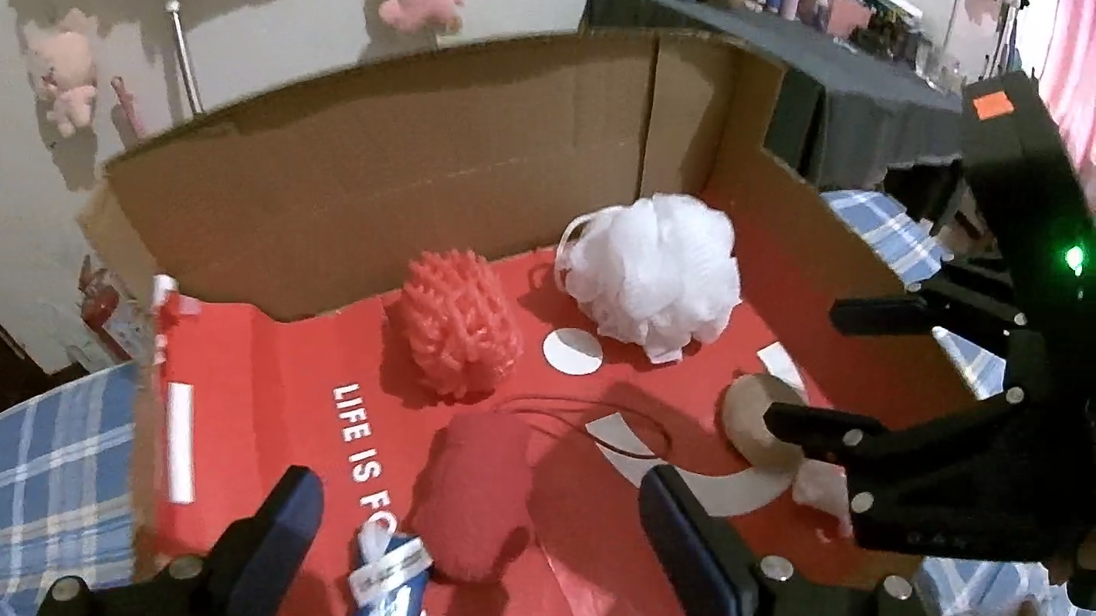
- Can I get the width of the coral spiky sponge at 456,327?
- about 1.8 inches
- So how far is the red plush pouch at 478,498 from the opened cardboard box at 355,178?
- about 6.2 inches
- Could you estimate how far the red plush pouch at 478,498 is from the camera?
- about 6.8 inches
- Need to know how long the coral spiky sponge at 456,327 is before moving on.
- about 2.8 inches
- Along the viewing direction, how far away is the opened cardboard box at 355,178?
- about 8.5 inches
